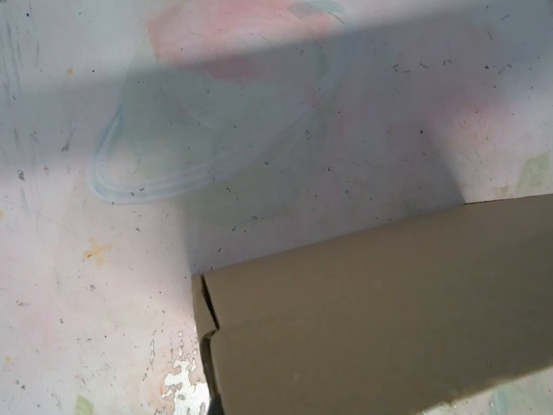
1. Which is nearer in depth, the spot at pixel column 455, row 181 or the spot at pixel column 128, row 300? Answer in JSON.
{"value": "spot at pixel column 128, row 300"}
2. Which is nearer in depth, the spot at pixel column 84, row 214 or the spot at pixel column 486, row 18? Answer in JSON.
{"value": "spot at pixel column 84, row 214"}
3. Find the depth of the spot at pixel column 50, row 314. Answer in cm. No need to be exact. Answer in JSON.
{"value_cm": 22}
4. What's the 3D distance the spot at pixel column 486, row 18 to the spot at pixel column 84, row 214? Answer in cm. No need to be exact. Answer in JSON.
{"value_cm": 44}
5. How far does the camera sit from the spot at pixel column 68, row 321? Answer in cm. No need to be exact. Answer in JSON.
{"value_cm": 22}
6. Distance from the spot at pixel column 1, row 86 to the spot at pixel column 128, row 300? Answer in cm. No need to be exact. Answer in JSON.
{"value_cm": 20}
7. In the actual world, the spot at pixel column 68, row 321 is how far from the spot at pixel column 455, row 181? Answer in cm. No need to be exact. Answer in JSON.
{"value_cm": 40}
